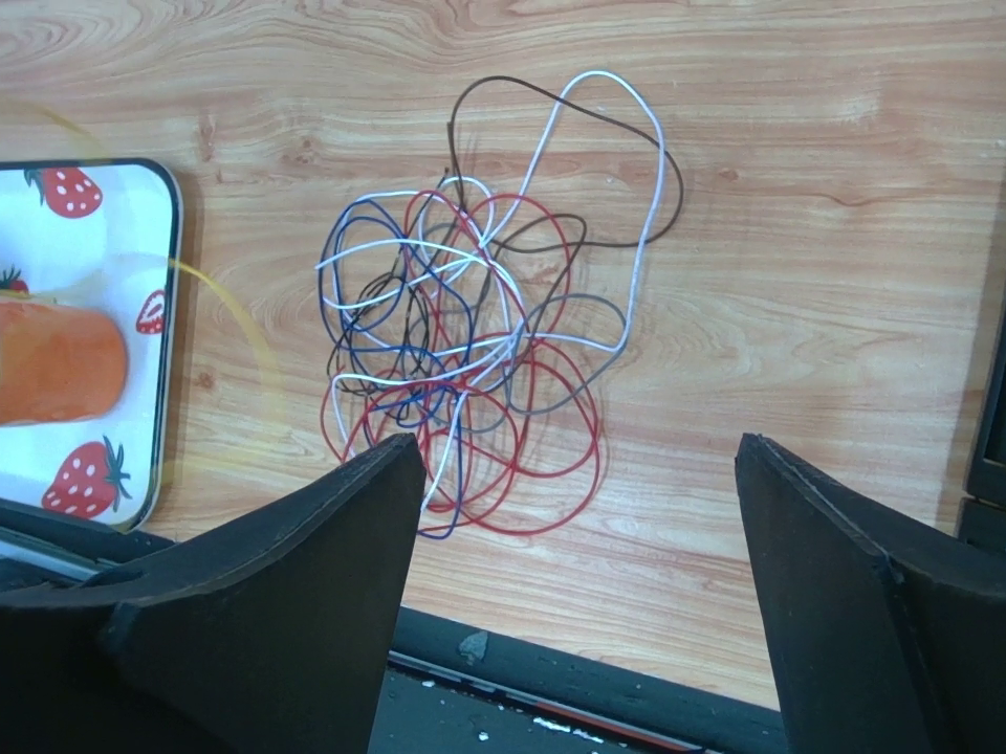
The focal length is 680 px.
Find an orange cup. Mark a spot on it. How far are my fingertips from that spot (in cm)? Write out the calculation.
Where the fingertips would meet: at (576, 452), depth ≈ 14.9 cm
Orange cup: at (22, 359), depth ≈ 42.0 cm
Forward = object depth - fingertip depth = 42.0 - 14.9 = 27.1 cm
Right of the fingertips ≈ -34.9 cm
Down from the fingertips ≈ -2.6 cm
Straight-line distance = √(forward² + right² + down²) = √(27.1² + (-34.9)² + (-2.6)²) = 44.3 cm
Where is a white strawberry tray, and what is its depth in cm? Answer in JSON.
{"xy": [55, 228], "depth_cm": 52.2}
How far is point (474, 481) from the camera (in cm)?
38.8
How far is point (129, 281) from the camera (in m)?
0.490
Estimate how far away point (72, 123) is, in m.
0.523
